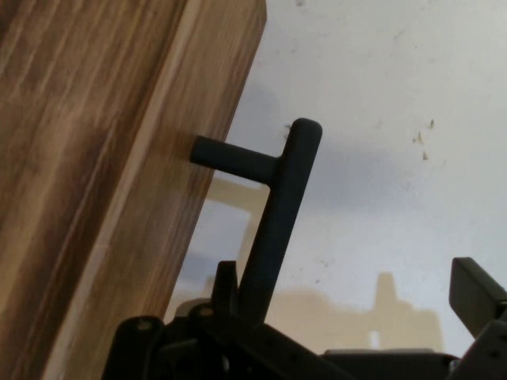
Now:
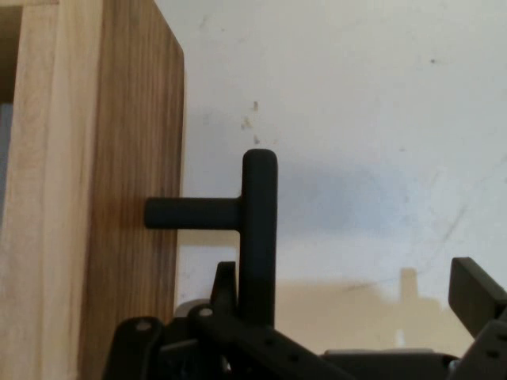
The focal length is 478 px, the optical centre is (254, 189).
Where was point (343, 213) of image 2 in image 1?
[495, 248]
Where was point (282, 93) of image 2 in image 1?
[461, 119]
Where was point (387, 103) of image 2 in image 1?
out of view
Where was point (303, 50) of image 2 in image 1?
[490, 85]
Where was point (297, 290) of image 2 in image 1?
[432, 308]
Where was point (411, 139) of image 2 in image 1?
out of view
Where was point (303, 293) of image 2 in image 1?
[437, 313]
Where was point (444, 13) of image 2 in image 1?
out of view
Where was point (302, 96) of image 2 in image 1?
[480, 128]
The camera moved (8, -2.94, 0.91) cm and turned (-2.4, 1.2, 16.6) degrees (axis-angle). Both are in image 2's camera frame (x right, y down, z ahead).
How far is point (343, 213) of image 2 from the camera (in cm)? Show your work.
Match in image 1: (495, 248)
Lens distortion: small
Without the rotation = (495, 248) rotated by (2.4, -1.2, -16.6) degrees = (486, 159)
Disparity in x = 486 − 343 = 143 px
Pixels from centre = 486 − 254 = 232 px
Depth = (focal length × move right − pixels from centre × move ahead) ÷ disparity = (478 × 8 − 232 × 0.91) ÷ 143 = (3824 − 211.12) ÷ 143 = 3612.88 ÷ 143 = 25.3 cm
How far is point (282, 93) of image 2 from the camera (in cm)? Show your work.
Match in image 1: (461, 119)
Lens distortion: small
Without the rotation = (461, 119) rotated by (2.4, -1.2, -16.6) degrees = (420, 44)
Disparity in x = 420 − 282 = 138 px
Pixels from centre = 420 − 254 = 166 px
Depth = (focal length × move right − pixels from centre × move ahead) ÷ disparity = (478 × 8 − 166 × 0.91) ÷ 138 = (3824 − 151.06) ÷ 138 = 3672.94 ÷ 138 = 26.6 cm
